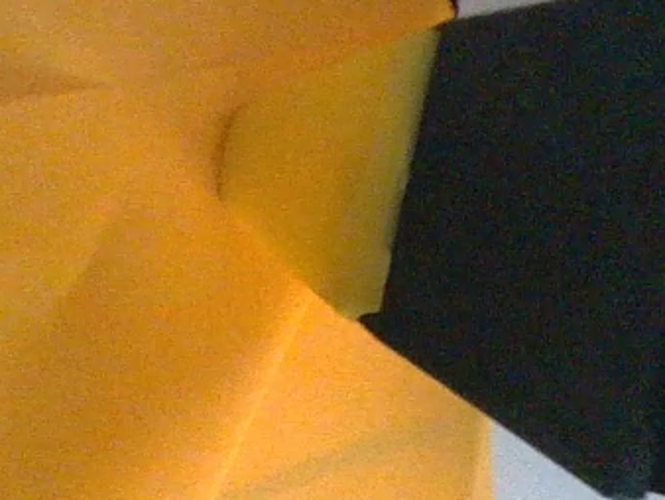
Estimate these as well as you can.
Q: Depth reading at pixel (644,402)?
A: Its depth is about 7.8 cm.
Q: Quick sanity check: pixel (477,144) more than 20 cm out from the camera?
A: No.
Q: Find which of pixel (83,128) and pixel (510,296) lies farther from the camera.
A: Pixel (83,128) lies farther out.
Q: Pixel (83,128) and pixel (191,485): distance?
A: 5.6 cm
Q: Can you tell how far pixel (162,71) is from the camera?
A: 11.0 cm.
